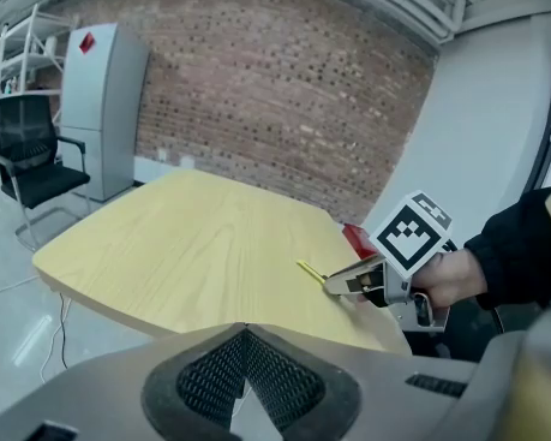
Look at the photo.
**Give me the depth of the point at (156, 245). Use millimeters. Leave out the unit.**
233

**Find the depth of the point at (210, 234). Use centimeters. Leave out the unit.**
31.2

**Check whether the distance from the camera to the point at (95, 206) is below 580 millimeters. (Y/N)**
N

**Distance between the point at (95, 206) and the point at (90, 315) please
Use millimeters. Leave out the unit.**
1115

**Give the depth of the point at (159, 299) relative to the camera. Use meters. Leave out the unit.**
0.165

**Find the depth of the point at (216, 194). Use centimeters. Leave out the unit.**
48.5

